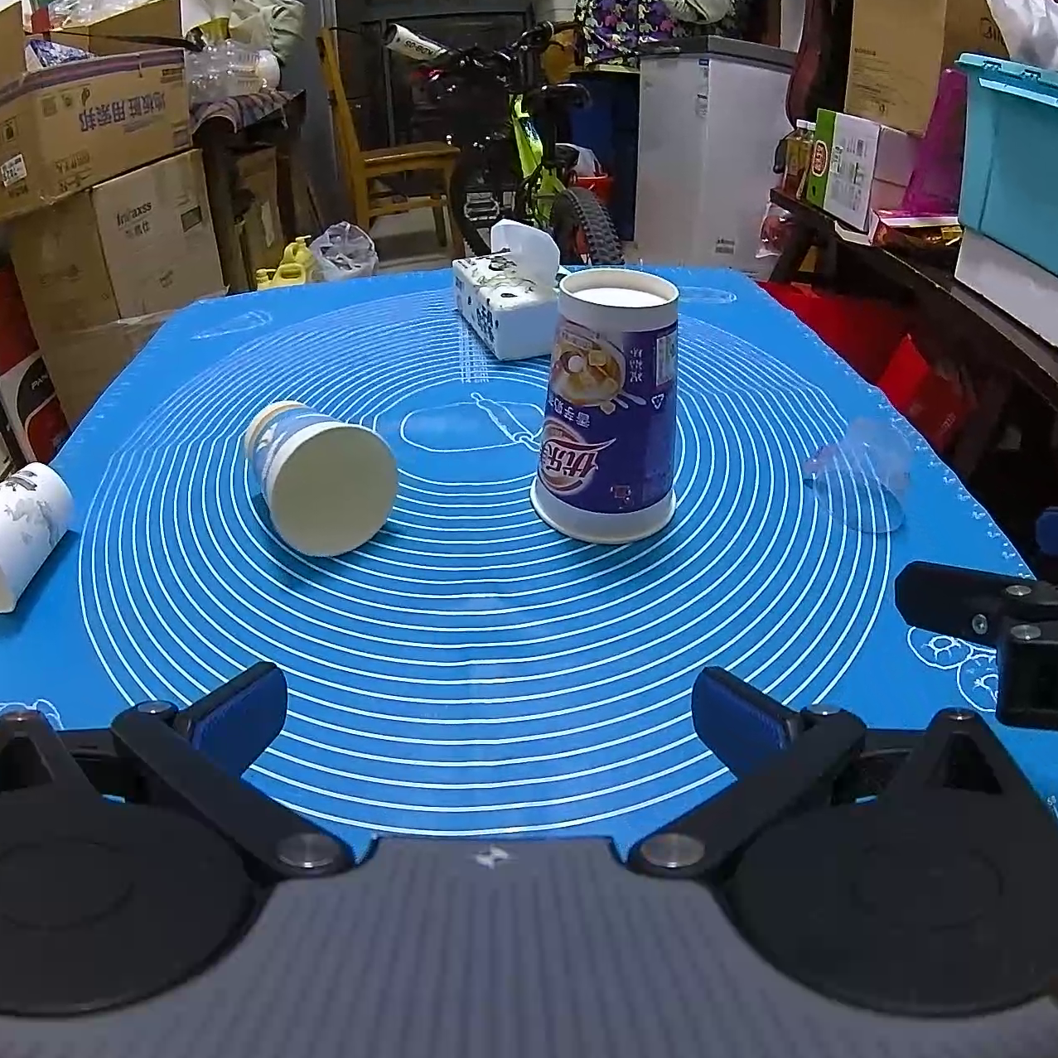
Input: To bring the white cup near <4, 537> to the tissue box near <505, 313>, should the robot move it toward the left or the right side of the image?
Output: Right
Input: In terms of the image's left and right, which way does the blue-and-white cup near <323, 487> go to reach the purple cup near <609, 421>?
Output: Right
Input: Is the purple cup near <609, 421> too wide for the jaws at an opening of 14cm?
Output: No
Input: Up or down in the image: which way must the tissue box near <505, 313> move to reach the blue-and-white cup near <323, 487>?
Output: Down
Input: To reach the tissue box near <505, 313>, which is stationary, would the purple cup near <609, 421> move closer to the camera or farther from the camera?
Output: Farther
Input: Destination is the blue-and-white cup near <323, 487>. Moving the tissue box near <505, 313> there: closer to the camera or farther from the camera?
Output: Closer
Input: For moving the tissue box near <505, 313> to the white cup near <4, 537>, state the direction in the image: up or down.
Output: Down
